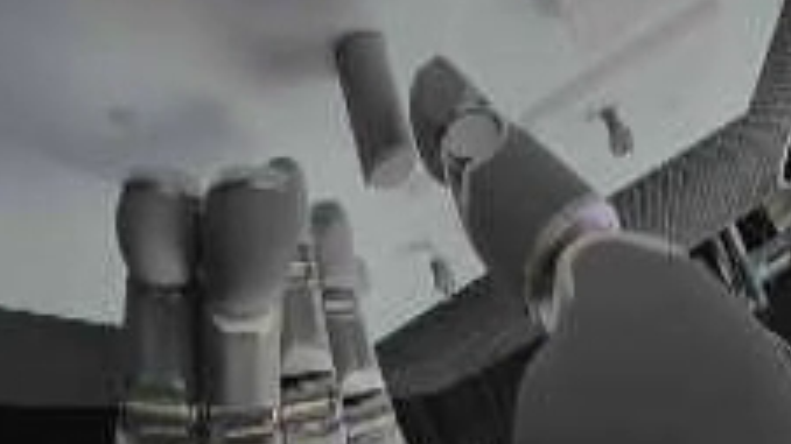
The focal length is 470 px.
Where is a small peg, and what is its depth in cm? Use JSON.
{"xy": [376, 106], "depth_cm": 12.5}
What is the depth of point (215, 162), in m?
0.155
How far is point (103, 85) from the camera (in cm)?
10.5
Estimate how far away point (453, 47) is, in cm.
16.5
